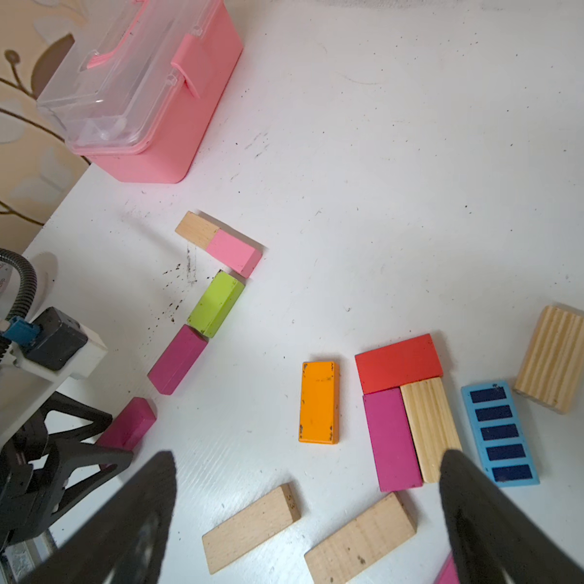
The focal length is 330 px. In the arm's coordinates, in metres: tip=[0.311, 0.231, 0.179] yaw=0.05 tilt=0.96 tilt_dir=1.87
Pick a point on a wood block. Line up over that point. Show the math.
Wood block: pixel (374, 534)
Spot straight below the gripper: (378, 466)
Gap right in the picture ≈ -0.006 m
Gap up in the picture ≈ -0.037 m
Picture right, in the arm's axes = (cos(yaw), sin(yaw)) = (cos(0.05), sin(0.05)) = (0.999, 0.050)
Picture up, in the arm's axes = (-sin(yaw), cos(yaw)) = (-0.050, 0.999)
Move = gap right × picture right + gap up × picture up = -0.006 × (0.999, 0.050) + (-0.037) × (-0.050, 0.999) = (-0.004, -0.037) m
Goal = tip + move = (0.311, 0.231) + (-0.004, -0.037) = (0.307, 0.194) m
Distance to move = √((-0.004)² + (-0.037)²) = 0.037 m
Lined up to begin with (within 0.02 m)? 0.037 ≥ 0.02, so no
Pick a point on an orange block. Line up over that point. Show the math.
Orange block: pixel (319, 374)
Spot straight below the gripper: (378, 466)
Gap right in the picture ≈ -0.041 m
Gap up in the picture ≈ 0.062 m
Picture right, in the arm's axes = (cos(yaw), sin(yaw)) = (cos(0.05), sin(0.05)) = (0.999, 0.050)
Picture up, in the arm's axes = (-sin(yaw), cos(yaw)) = (-0.050, 0.999)
Move = gap right × picture right + gap up × picture up = -0.041 × (0.999, 0.050) + 0.062 × (-0.050, 0.999) = (-0.044, 0.060) m
Goal = tip + move = (0.311, 0.231) + (-0.044, 0.060) = (0.267, 0.291) m
Distance to move = √((-0.044)² + 0.060²) = 0.074 m
Lined up to begin with (within 0.02 m)? 0.074 ≥ 0.02, so no
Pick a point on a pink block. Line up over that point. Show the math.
Pink block: pixel (388, 422)
Spot straight below the gripper: (378, 466)
Gap right in the picture ≈ 0.009 m
Gap up in the picture ≈ 0.027 m
Picture right, in the arm's axes = (cos(yaw), sin(yaw)) = (cos(0.05), sin(0.05)) = (0.999, 0.050)
Picture up, in the arm's axes = (-sin(yaw), cos(yaw)) = (-0.050, 0.999)
Move = gap right × picture right + gap up × picture up = 0.009 × (0.999, 0.050) + 0.027 × (-0.050, 0.999) = (0.008, 0.027) m
Goal = tip + move = (0.311, 0.231) + (0.008, 0.027) = (0.319, 0.258) m
Distance to move = √(0.008² + 0.027²) = 0.028 m
Lined up to begin with (within 0.02 m)? 0.028 ≥ 0.02, so no
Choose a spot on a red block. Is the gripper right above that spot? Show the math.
Red block: pixel (400, 363)
Spot straight below the gripper: (378, 466)
Gap right in the picture ≈ 0.023 m
Gap up in the picture ≈ 0.065 m
Picture right, in the arm's axes = (cos(yaw), sin(yaw)) = (cos(0.05), sin(0.05)) = (0.999, 0.050)
Picture up, in the arm's axes = (-sin(yaw), cos(yaw)) = (-0.050, 0.999)
Move = gap right × picture right + gap up × picture up = 0.023 × (0.999, 0.050) + 0.065 × (-0.050, 0.999) = (0.020, 0.066) m
Goal = tip + move = (0.311, 0.231) + (0.020, 0.066) = (0.331, 0.297) m
Distance to move = √(0.020² + 0.066²) = 0.069 m
Lined up (within 0.02 m)? 0.069 ≥ 0.02, so no
